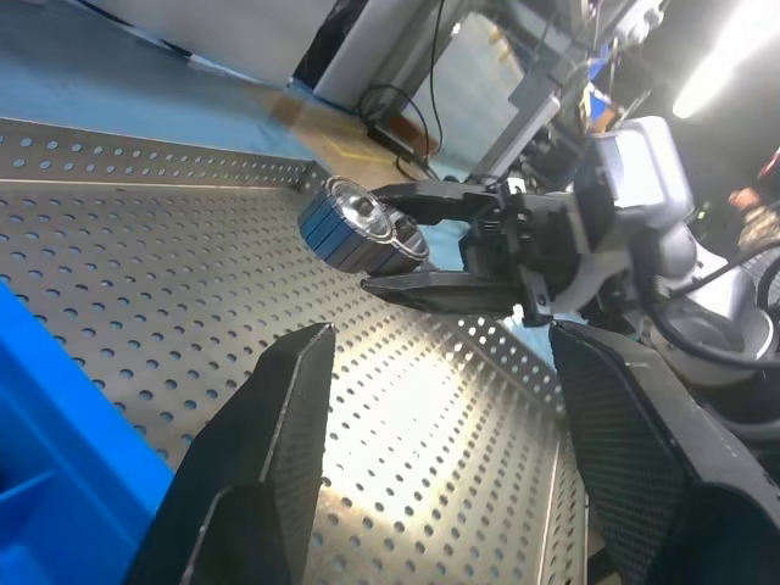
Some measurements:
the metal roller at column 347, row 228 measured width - 41 millimetres
